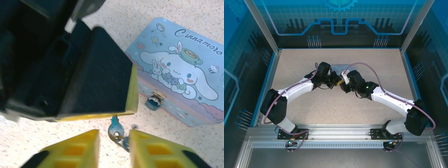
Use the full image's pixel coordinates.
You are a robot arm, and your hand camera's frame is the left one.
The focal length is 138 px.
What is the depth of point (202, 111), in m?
0.186
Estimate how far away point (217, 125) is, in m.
0.245
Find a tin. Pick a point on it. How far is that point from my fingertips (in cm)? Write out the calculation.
Where the fingertips would meet: pixel (114, 136), depth ≈ 9.3 cm
Tin: pixel (175, 70), depth ≈ 21.3 cm
Forward = object depth - fingertip depth = 21.3 - 9.3 = 12.0 cm
Right of the fingertips ≈ 9.7 cm
Down from the fingertips ≈ -5.8 cm
Total distance = √(forward² + right² + down²) = √(12.0² + 9.7² + (-5.8)²) = 16.5 cm
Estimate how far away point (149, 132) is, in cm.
25.1
